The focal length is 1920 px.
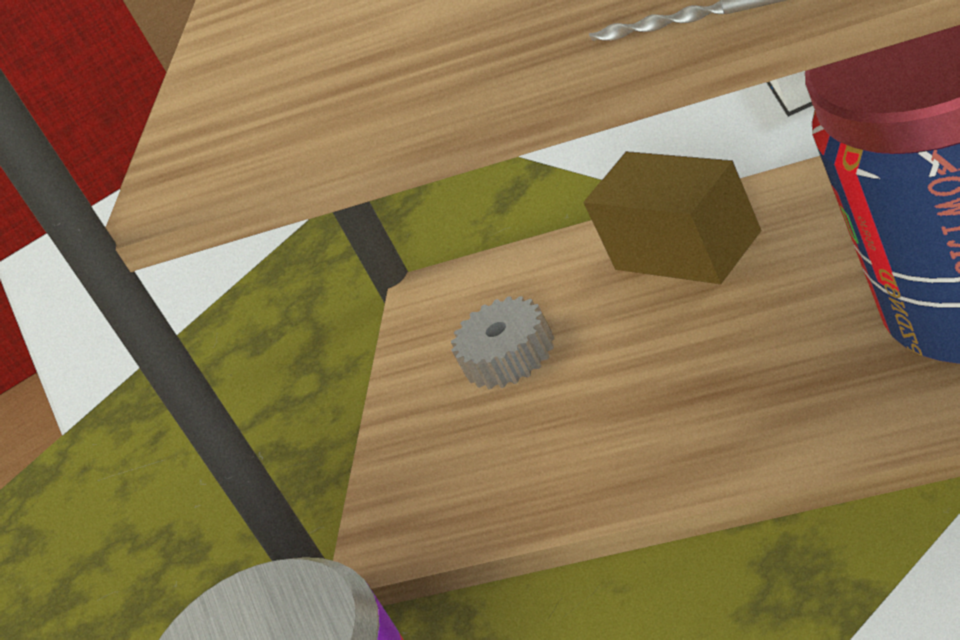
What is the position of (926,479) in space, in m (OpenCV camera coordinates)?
(0.136, 0.049, 0.585)

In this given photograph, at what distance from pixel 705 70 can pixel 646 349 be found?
0.628ft

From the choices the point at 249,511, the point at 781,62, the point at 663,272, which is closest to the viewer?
the point at 781,62

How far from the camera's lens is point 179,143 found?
23.26 inches

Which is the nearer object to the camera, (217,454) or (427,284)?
(217,454)

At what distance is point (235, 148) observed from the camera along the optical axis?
1.880ft

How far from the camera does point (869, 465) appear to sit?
58.9 cm

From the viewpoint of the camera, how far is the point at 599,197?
698 mm

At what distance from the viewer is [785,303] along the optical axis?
2.178 feet

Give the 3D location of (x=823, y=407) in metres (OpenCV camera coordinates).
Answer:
(0.110, 0.028, 0.617)

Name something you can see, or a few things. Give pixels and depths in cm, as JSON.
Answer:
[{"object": "block", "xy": [673, 216], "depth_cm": 67.4}]

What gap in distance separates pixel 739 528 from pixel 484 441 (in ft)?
0.356

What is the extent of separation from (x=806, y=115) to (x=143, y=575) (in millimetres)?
312

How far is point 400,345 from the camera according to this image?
0.738 metres

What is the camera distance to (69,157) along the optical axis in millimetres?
2631

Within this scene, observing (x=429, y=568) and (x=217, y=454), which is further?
(x=429, y=568)

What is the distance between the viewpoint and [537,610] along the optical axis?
61.3cm

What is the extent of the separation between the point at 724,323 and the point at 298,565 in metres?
0.237
